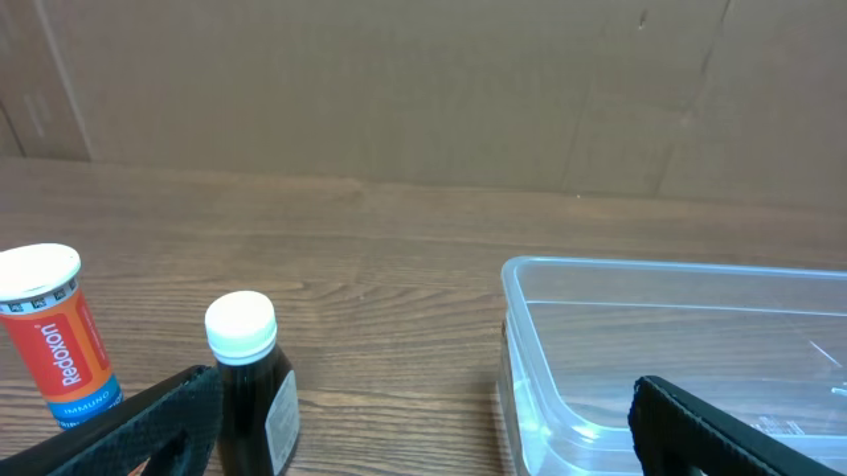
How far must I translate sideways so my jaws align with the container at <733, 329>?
223 millimeters to the right
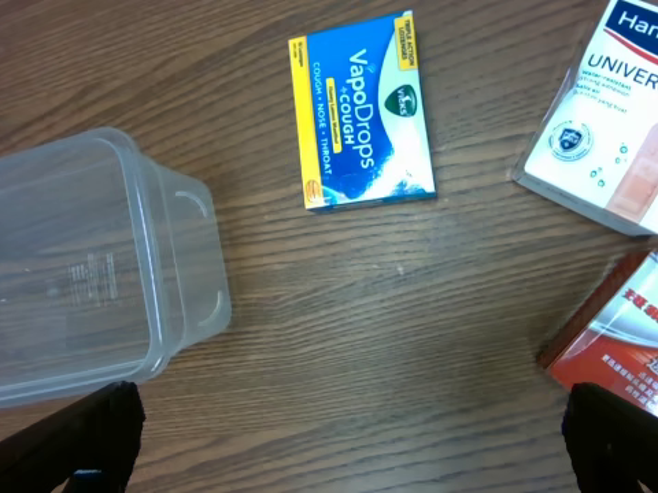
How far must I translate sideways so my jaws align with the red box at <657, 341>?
160 millimeters to the right
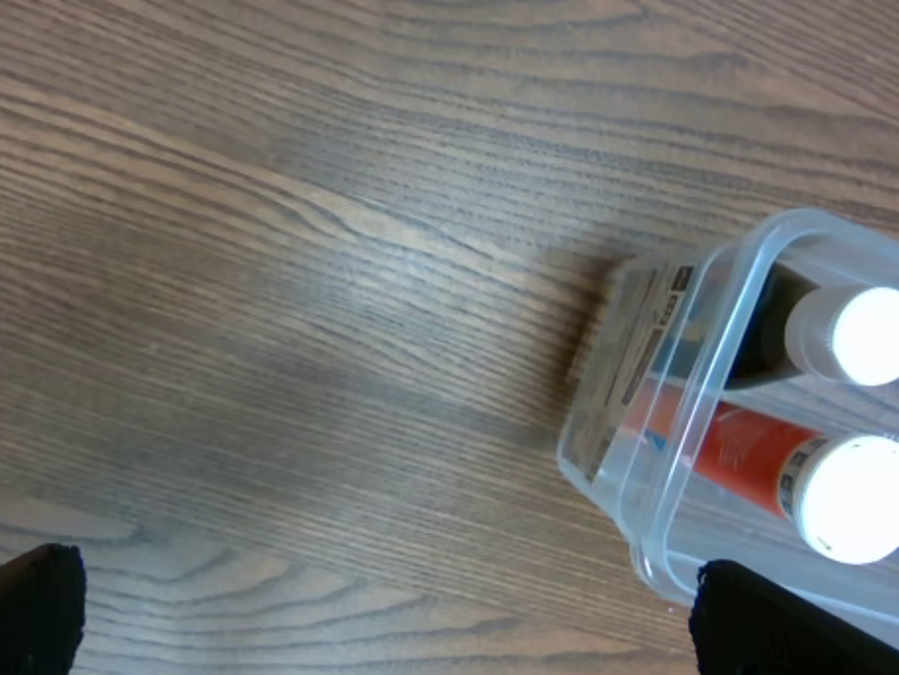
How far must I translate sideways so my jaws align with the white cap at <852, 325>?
137 millimeters to the right
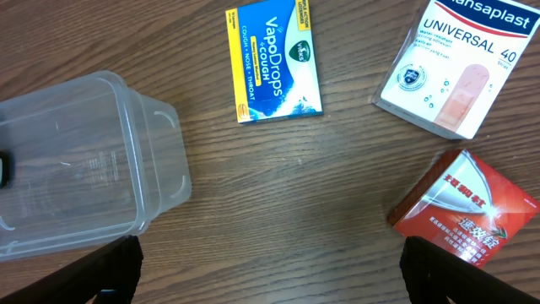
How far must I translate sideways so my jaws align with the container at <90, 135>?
217 millimeters to the left
